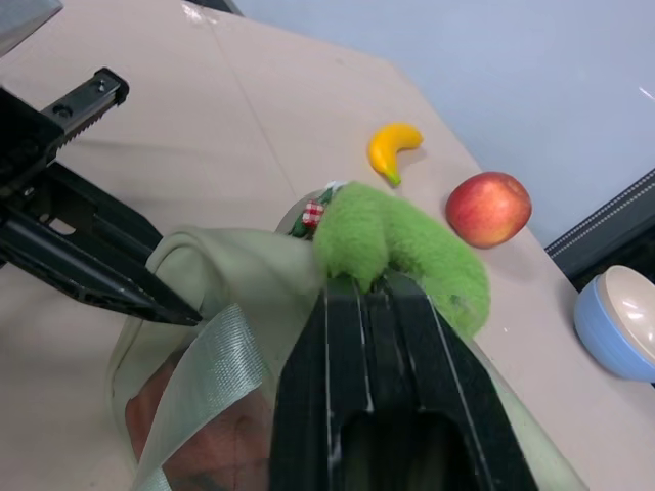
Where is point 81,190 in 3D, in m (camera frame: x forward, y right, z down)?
(0.159, -0.096, -0.021)

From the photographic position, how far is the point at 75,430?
0.633 feet

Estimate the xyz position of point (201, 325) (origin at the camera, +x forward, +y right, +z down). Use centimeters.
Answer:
(13.8, -4.1, 2.8)

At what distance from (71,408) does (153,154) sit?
0.198 metres

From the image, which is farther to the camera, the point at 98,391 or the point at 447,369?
the point at 98,391

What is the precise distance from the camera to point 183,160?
0.338 metres

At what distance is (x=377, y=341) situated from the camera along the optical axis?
6.6 cm

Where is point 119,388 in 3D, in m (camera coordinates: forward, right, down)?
(0.200, -0.102, 0.073)

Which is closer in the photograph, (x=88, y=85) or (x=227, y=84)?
(x=88, y=85)

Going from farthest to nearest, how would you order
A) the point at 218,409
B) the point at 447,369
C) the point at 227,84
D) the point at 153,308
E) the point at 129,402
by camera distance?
the point at 227,84 → the point at 129,402 → the point at 153,308 → the point at 218,409 → the point at 447,369

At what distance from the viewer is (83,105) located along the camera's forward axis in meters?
0.160

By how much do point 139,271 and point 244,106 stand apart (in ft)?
1.089

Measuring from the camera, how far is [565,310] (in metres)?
0.497

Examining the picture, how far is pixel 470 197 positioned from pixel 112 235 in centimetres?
38.6

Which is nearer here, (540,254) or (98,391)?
(98,391)

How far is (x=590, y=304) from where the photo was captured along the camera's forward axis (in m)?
0.446

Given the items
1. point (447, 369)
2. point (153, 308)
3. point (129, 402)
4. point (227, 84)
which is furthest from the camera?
point (227, 84)

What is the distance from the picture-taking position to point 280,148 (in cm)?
41.8

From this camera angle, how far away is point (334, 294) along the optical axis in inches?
2.99

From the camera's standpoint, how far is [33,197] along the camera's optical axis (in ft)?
0.488

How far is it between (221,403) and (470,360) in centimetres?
6.4

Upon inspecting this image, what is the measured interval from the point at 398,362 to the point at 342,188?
6.3 centimetres

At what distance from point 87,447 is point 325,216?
177 millimetres
